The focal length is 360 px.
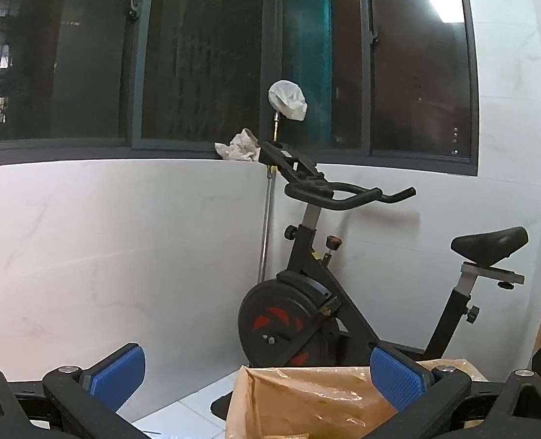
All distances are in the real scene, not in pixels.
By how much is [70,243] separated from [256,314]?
854 millimetres

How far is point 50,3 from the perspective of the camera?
1005mm

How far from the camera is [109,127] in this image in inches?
50.18

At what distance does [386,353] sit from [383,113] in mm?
1565

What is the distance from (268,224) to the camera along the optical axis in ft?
5.659

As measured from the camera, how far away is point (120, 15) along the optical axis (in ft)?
4.094

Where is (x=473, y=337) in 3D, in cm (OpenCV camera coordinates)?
(78.3, 43.7, 115.9)

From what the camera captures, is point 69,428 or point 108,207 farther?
point 108,207

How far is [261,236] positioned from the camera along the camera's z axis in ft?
5.561

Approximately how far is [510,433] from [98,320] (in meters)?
1.217

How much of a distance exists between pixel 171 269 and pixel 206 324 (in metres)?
0.323

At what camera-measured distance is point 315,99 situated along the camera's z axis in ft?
5.856

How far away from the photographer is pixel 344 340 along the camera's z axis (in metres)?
1.325

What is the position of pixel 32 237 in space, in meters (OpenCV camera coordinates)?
(-0.695, 0.038, 0.880)

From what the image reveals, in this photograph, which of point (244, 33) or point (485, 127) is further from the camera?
point (244, 33)

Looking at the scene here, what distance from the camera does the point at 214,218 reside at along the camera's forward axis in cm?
144.9

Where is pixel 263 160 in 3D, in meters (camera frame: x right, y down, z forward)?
(-0.028, -0.248, 1.489)

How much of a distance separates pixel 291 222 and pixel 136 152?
2.641 ft

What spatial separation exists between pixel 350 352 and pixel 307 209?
1.898 feet

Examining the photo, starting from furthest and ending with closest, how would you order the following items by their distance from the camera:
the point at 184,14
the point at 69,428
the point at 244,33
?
the point at 244,33 > the point at 184,14 > the point at 69,428

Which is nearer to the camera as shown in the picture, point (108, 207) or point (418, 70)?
point (108, 207)

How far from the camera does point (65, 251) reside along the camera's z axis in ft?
3.169

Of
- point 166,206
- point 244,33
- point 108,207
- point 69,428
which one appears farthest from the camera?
point 244,33
